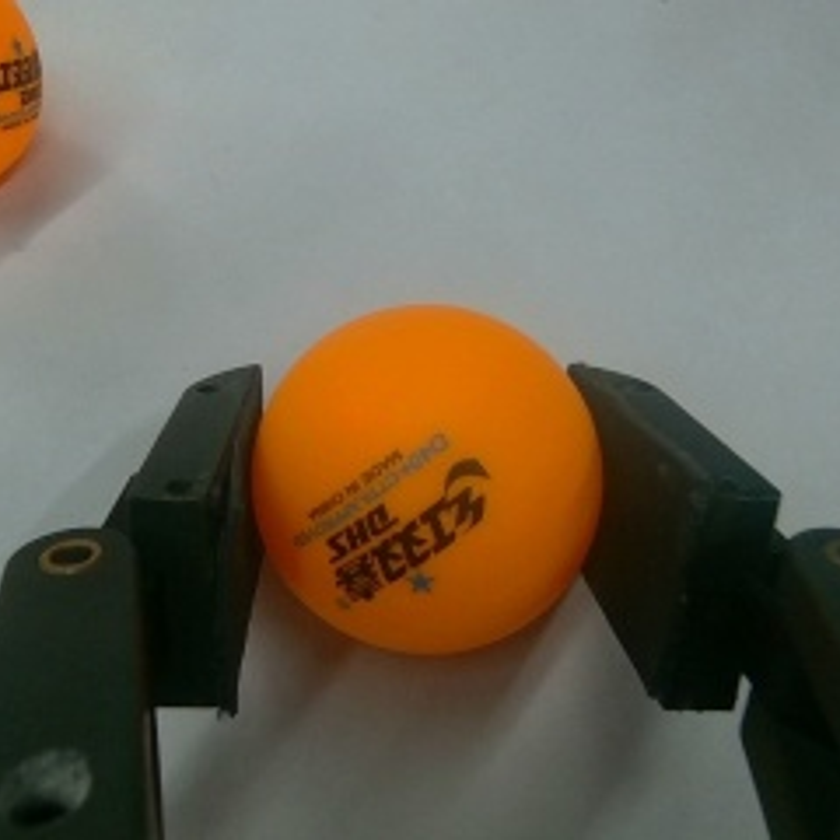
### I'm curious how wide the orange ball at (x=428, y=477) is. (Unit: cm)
3.3 cm.

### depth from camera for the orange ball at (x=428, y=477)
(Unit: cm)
6.2 cm.

